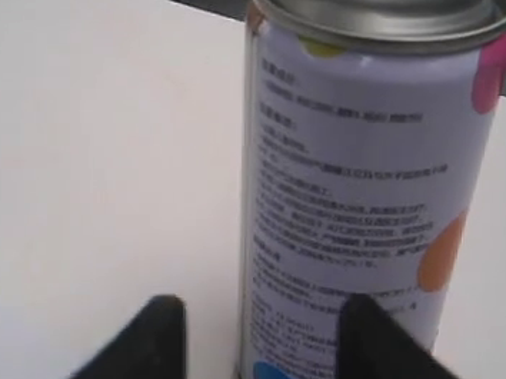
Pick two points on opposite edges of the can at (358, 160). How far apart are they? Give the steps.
Real size ≈ 5.6 cm
Edge pixels: (241, 158), (479, 164)
Size in the image = √((479 − 241)² + (164 − 158)²) = 238 px
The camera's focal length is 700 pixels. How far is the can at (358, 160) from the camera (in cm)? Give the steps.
Depth = focal length × real size / size in the image = 700 × 5.6 / 238 = 16.5 cm
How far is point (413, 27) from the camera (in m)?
0.138
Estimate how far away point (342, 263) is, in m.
0.165
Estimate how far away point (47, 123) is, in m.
0.352
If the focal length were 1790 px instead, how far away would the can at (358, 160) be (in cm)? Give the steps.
Depth = focal length × real size / size in the image = 1790 × 5.6 / 238 = 42.1 cm
